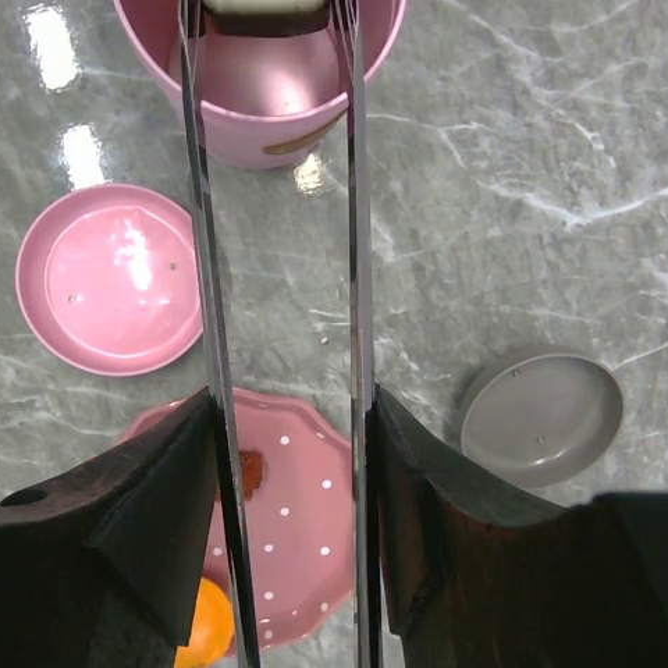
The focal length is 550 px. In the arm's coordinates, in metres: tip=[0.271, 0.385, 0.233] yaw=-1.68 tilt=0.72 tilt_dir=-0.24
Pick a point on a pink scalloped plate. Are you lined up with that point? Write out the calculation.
Pink scalloped plate: at (301, 504)
Going straight down, the gripper lands at: (271, 306)
Error right in the picture: about 0.019 m
Error up in the picture: about -0.138 m
Picture right, in the arm's axes = (cos(yaw), sin(yaw)) = (cos(-1.68), sin(-1.68)) = (-0.109, -0.994)
Picture up, in the arm's axes = (-sin(yaw), cos(yaw)) = (0.994, -0.109)
Move = error right * picture right + error up * picture up = 0.019 * (-0.109, -0.994) + (-0.138) * (0.994, -0.109) = (-0.139, -0.004) m
New position = tip + move = (0.271, 0.385) + (-0.139, -0.004) = (0.132, 0.381) m
Distance to move = sqrt((-0.139)^2 + (-0.004)^2) = 0.139 m
Lined up (within 0.02 m)? 0.139 >= 0.02, so no
